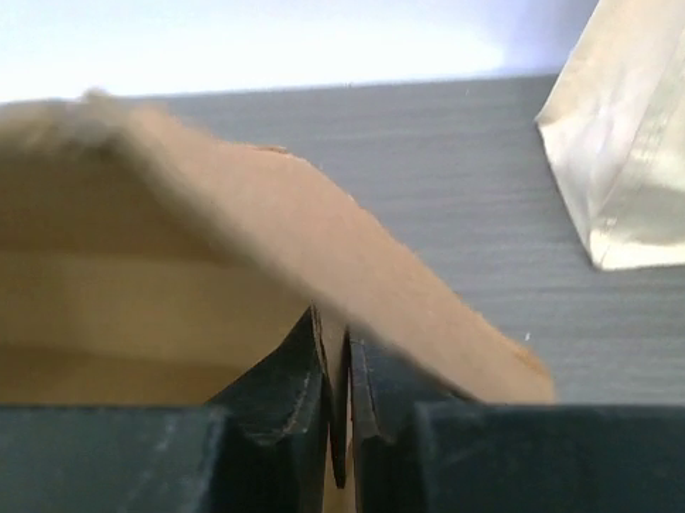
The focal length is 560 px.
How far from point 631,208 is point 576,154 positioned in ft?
0.204

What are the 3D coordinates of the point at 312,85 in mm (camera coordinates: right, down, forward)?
(-27, -153, 496)

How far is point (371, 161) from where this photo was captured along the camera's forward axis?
41.1cm

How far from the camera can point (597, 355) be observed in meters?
0.281

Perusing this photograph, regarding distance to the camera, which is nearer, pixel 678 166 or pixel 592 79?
pixel 678 166

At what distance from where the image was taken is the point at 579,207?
33.4cm

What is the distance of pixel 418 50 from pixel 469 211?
0.681ft

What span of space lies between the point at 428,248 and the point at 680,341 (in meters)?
0.145

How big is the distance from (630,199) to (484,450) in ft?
0.984

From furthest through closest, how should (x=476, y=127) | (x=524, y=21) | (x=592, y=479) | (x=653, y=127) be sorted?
(x=524, y=21) → (x=476, y=127) → (x=653, y=127) → (x=592, y=479)

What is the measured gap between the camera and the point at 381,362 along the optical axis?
0.102 meters

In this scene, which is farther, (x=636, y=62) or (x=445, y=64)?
(x=445, y=64)

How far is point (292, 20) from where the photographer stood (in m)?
0.489

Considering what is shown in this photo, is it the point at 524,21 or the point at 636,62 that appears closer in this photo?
the point at 636,62

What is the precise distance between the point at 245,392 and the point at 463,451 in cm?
6.0

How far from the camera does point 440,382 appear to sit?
0.097 metres

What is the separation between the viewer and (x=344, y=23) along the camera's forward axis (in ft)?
1.598

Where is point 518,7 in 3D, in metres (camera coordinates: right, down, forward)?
(0.149, -0.211, 0.464)

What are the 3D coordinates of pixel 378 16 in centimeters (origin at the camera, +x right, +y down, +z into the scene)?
(3.2, -21.0, 48.0)

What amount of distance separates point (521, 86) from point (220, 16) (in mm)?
271

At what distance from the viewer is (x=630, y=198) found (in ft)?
0.955

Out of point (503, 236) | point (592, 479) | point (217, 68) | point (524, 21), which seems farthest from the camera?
point (217, 68)

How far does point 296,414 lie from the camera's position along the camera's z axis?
0.077 metres
